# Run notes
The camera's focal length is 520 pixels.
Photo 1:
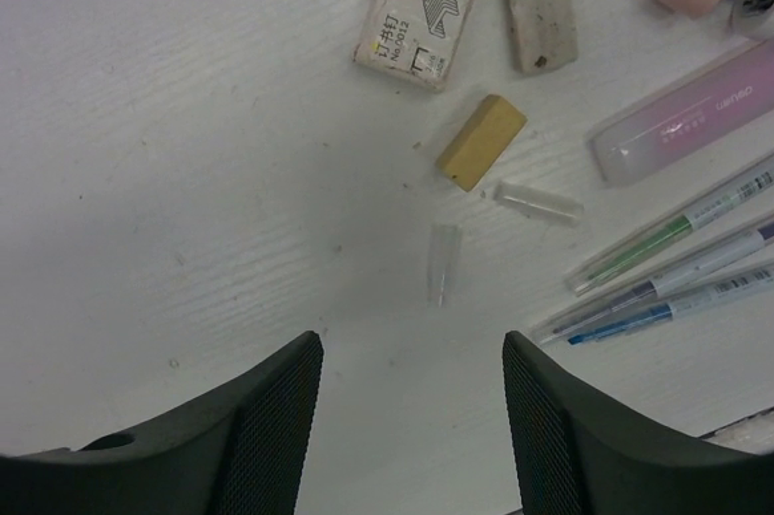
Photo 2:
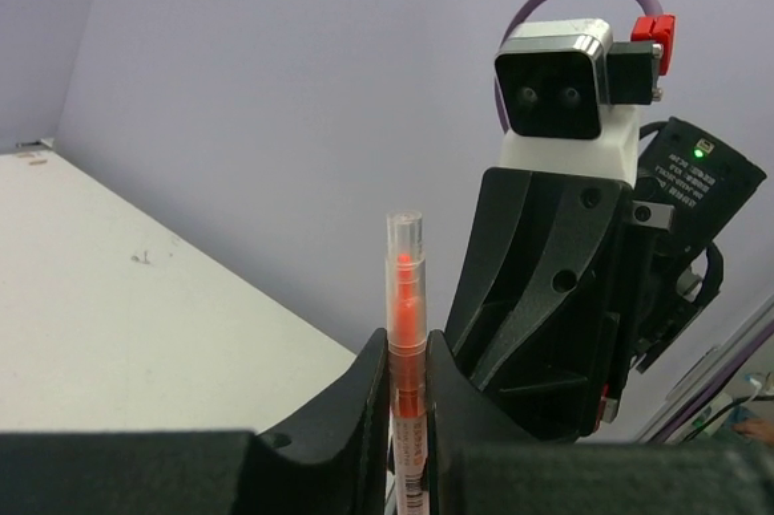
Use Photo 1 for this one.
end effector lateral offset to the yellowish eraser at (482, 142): 1.0 in right
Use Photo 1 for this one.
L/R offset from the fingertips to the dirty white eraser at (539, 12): 1.7 in right
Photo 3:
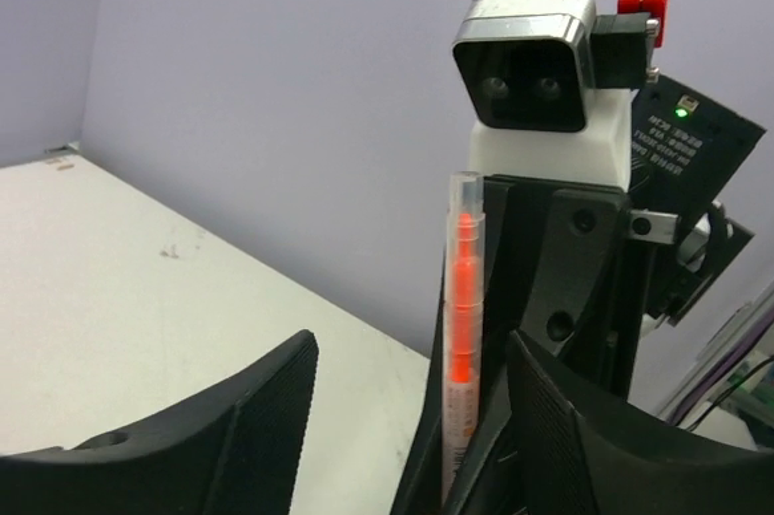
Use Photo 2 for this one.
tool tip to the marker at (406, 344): 0.8 in
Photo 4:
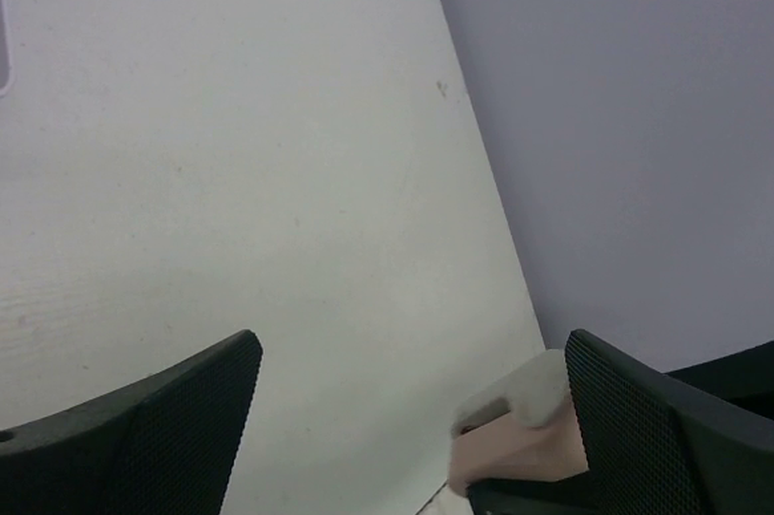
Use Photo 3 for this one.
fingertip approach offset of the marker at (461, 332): 0.2 in
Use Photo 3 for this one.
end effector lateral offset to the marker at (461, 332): 0.6 in right
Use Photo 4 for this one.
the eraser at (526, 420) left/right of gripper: right
